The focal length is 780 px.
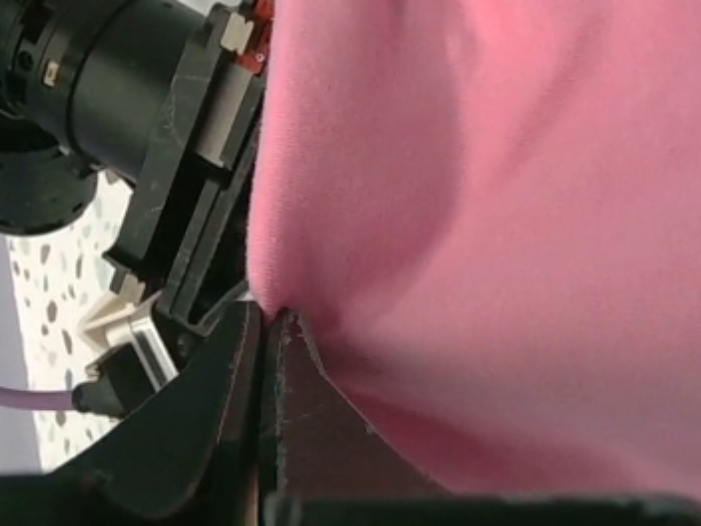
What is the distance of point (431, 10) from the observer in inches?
7.30

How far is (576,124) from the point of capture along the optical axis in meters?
0.177

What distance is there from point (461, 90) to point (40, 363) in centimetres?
45.6

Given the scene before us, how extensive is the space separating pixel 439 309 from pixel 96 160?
0.122 meters

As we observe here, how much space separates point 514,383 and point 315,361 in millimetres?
73

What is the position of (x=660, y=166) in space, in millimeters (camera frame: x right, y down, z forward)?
(67, -21, 169)

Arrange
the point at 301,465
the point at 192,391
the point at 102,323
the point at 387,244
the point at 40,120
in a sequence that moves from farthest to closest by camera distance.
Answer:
the point at 102,323 > the point at 40,120 > the point at 387,244 > the point at 192,391 > the point at 301,465

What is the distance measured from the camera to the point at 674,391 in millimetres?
168

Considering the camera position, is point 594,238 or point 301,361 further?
point 594,238

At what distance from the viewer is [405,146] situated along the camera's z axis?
176mm

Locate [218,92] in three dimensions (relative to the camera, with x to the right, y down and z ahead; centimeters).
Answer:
(-3.5, -4.5, 20.1)

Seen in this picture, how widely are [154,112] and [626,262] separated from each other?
128mm

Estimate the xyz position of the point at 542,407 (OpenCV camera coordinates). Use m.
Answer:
(0.042, 0.031, 0.174)

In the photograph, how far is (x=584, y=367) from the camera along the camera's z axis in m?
0.172

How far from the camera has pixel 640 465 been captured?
0.570 feet

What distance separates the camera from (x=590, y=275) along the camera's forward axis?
172 mm

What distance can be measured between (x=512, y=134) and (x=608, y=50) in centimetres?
2.8

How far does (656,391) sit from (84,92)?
16.6 cm

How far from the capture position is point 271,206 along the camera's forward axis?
0.153 m

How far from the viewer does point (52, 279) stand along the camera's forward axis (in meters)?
0.523

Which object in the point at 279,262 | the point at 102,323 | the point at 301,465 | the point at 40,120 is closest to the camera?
the point at 301,465

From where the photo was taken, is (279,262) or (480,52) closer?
(279,262)

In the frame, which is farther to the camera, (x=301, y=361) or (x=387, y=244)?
(x=387, y=244)
